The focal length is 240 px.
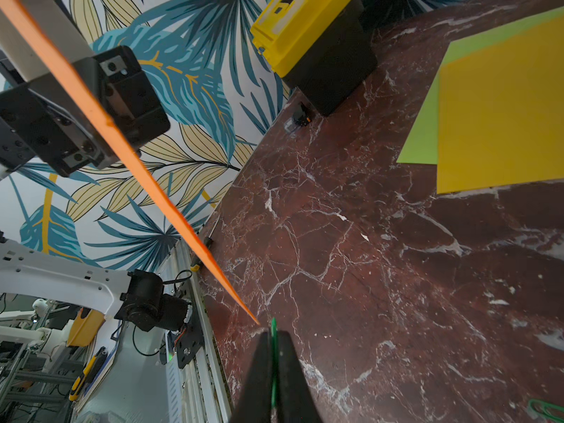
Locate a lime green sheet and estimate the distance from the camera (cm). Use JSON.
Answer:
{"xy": [420, 139], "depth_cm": 34.2}

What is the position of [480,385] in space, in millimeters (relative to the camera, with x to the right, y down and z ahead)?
(161, 131, 202)

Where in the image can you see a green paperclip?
[274, 351]

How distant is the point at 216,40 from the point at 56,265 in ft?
2.032

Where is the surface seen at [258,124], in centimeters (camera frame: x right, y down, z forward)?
(-7.9, -26.9, 78.2)

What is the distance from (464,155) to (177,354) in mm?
576

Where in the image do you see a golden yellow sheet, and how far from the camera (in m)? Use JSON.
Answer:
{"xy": [526, 102], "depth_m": 0.272}

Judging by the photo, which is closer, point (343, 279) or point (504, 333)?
point (504, 333)

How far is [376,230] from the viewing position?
32.4 centimetres

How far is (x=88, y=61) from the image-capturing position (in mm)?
161

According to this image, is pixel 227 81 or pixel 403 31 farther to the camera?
pixel 227 81

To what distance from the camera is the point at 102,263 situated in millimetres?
706

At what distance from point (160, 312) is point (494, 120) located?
1.962 ft

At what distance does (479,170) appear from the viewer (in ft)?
0.897

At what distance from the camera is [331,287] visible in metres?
0.332

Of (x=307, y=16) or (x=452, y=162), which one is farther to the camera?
(x=307, y=16)

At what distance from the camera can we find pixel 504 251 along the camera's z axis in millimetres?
229

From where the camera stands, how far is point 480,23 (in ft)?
1.196

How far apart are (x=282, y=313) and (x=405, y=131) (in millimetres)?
320

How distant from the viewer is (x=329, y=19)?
1.318 ft
